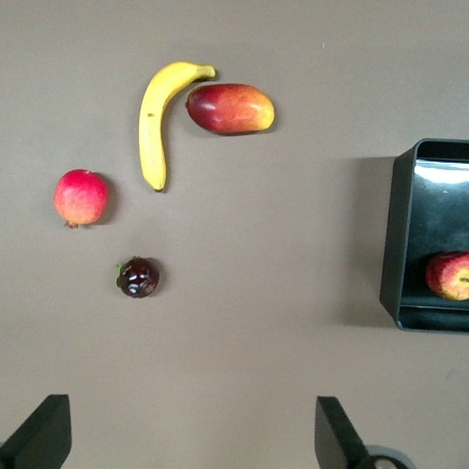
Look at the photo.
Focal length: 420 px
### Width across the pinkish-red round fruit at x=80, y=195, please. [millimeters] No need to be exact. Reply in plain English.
The width across the pinkish-red round fruit at x=80, y=195 works out to 73 millimetres.

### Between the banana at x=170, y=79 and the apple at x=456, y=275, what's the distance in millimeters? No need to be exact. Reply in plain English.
Between the banana at x=170, y=79 and the apple at x=456, y=275, the distance is 469 millimetres.

